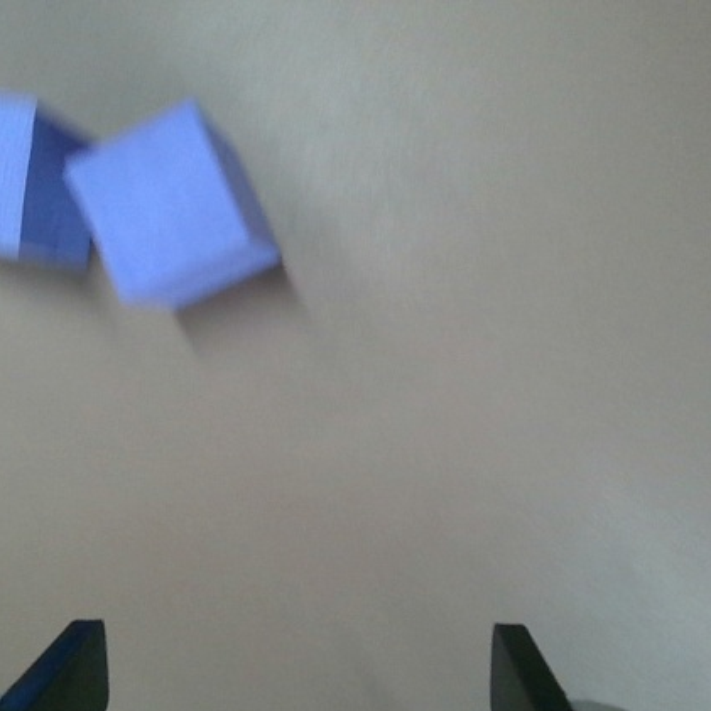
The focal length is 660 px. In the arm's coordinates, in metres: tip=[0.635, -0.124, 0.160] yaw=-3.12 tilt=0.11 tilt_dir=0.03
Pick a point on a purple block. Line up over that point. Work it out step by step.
Purple block: at (168, 201)
Spot straight below the gripper: (354, 507)
Error right in the picture ≈ -0.066 m
Error up in the picture ≈ 0.137 m
Picture right, in the arm's axes = (cos(yaw), sin(yaw)) = (cos(-3.12), sin(-3.12)) = (-1.000, -0.022)
Picture up, in the arm's axes = (-sin(yaw), cos(yaw)) = (0.022, -1.000)
Move = error right × picture right + error up × picture up = -0.066 × (-1.000, -0.022) + 0.137 × (0.022, -1.000) = (0.069, -0.136) m
Target = tip + move = (0.635, -0.124) + (0.069, -0.136) = (0.704, -0.260) m
Distance to move = √(0.069² + (-0.136)²) = 0.153 m
Lined up before the move (within 0.02 m)? 0.153 ≥ 0.02, so no
